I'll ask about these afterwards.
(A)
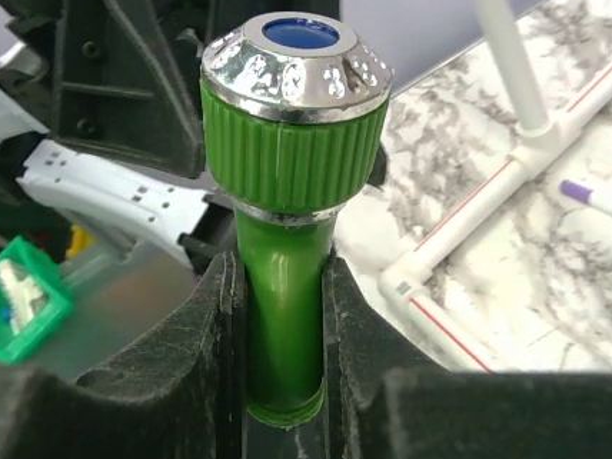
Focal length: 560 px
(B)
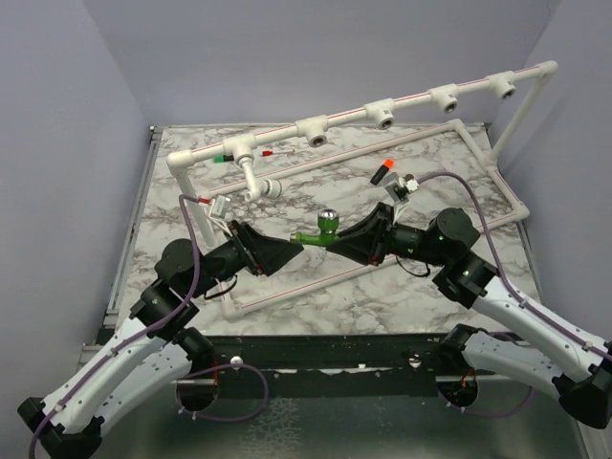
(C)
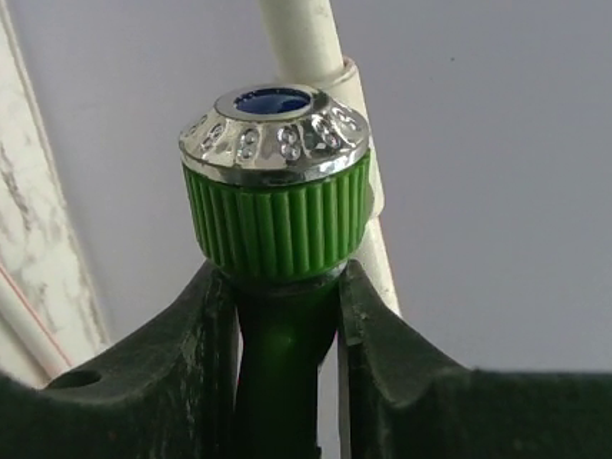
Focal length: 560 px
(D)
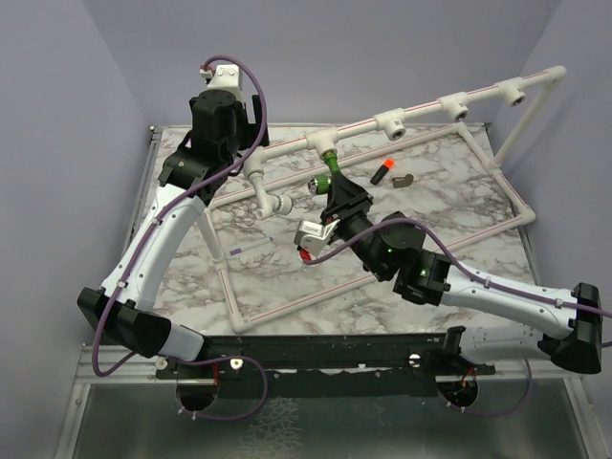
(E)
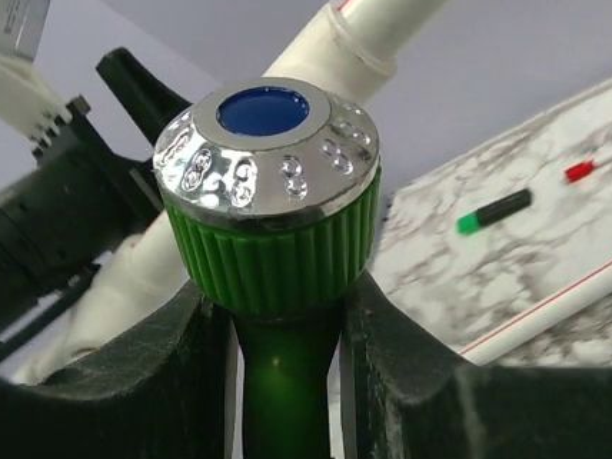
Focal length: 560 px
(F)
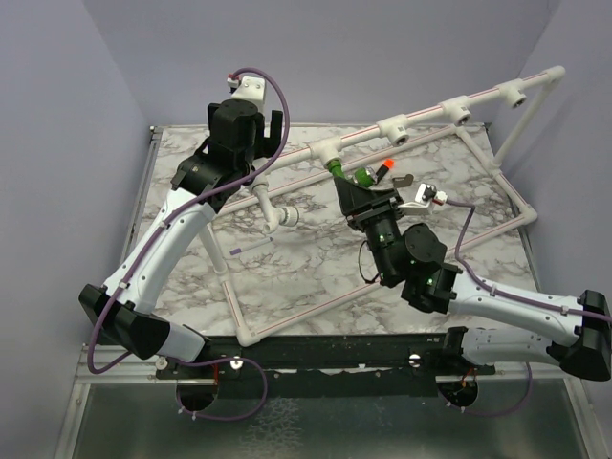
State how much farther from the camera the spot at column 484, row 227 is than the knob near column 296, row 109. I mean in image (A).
16.9 inches
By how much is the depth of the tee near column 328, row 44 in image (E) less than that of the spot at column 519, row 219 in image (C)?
18.3 inches
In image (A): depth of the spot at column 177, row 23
10.0 inches
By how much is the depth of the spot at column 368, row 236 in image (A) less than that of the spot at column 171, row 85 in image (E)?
9.9 inches
